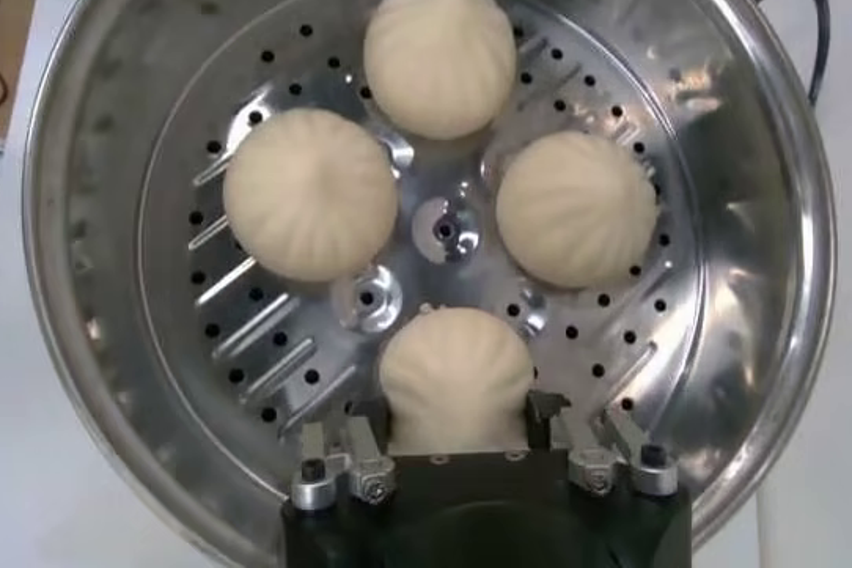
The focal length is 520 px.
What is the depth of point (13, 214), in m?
0.366
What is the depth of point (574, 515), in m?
0.139
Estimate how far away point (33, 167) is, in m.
0.166
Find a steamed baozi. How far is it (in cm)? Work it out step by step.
Pixel: (576, 194)
Endpoints: (497, 210), (656, 210)
Apparent size = 656 - 497 = 159 px
True size ≈ 7.1 cm
Depth = focal length * true size / apparent size = 520 * 7.1 / 159 = 23.2 cm
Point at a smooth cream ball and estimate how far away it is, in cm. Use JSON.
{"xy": [439, 40], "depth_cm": 20.6}
